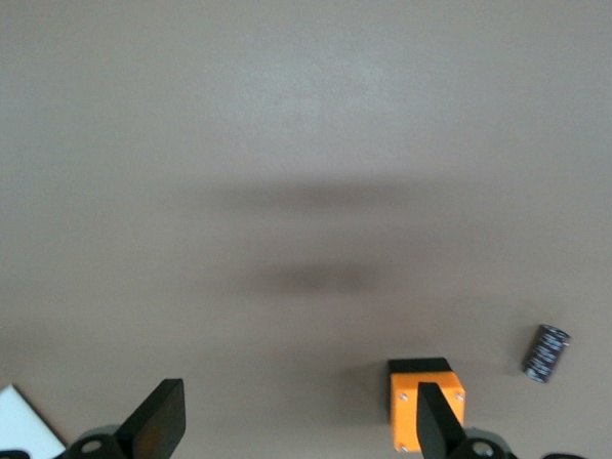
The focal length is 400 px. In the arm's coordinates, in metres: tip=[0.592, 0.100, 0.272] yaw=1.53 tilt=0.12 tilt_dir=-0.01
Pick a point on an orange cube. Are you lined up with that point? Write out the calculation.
Orange cube: at (406, 411)
Spot straight below the gripper: (317, 242)
Gap right in the picture ≈ 0.094 m
Gap up in the picture ≈ -0.176 m
Picture right, in the arm's axes = (cos(yaw), sin(yaw)) = (cos(1.53), sin(1.53)) = (0.041, 0.999)
Picture up, in the arm's axes = (-sin(yaw), cos(yaw)) = (-0.999, 0.041)
Move = gap right × picture right + gap up × picture up = 0.094 × (0.041, 0.999) + (-0.176) × (-0.999, 0.041) = (0.180, 0.087) m
New position = tip + move = (0.592, 0.100) + (0.180, 0.087) = (0.772, 0.187) m
Length of the move = √(0.180² + 0.087²) = 0.200 m
Lined up (within 0.02 m)? 0.200 ≥ 0.02, so no
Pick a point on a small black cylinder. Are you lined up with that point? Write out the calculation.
Small black cylinder: at (544, 353)
Spot straight below the gripper: (317, 242)
Gap right in the picture ≈ 0.259 m
Gap up in the picture ≈ -0.131 m
Picture right, in the arm's axes = (cos(yaw), sin(yaw)) = (cos(1.53), sin(1.53)) = (0.041, 0.999)
Picture up, in the arm's axes = (-sin(yaw), cos(yaw)) = (-0.999, 0.041)
Move = gap right × picture right + gap up × picture up = 0.259 × (0.041, 0.999) + (-0.131) × (-0.999, 0.041) = (0.141, 0.253) m
New position = tip + move = (0.592, 0.100) + (0.141, 0.253) = (0.733, 0.353) m
Length of the move = √(0.141² + 0.253²) = 0.290 m
Lined up (within 0.02 m)? 0.290 ≥ 0.02, so no
